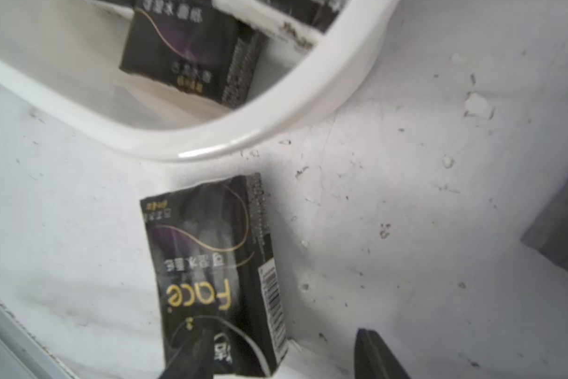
<question>Align with the black pack seen at (207, 222): left or right? Tell me briefly.</question>
<answer>Relative to the end effector, the black pack seen at (207, 222) falls on the left.</answer>
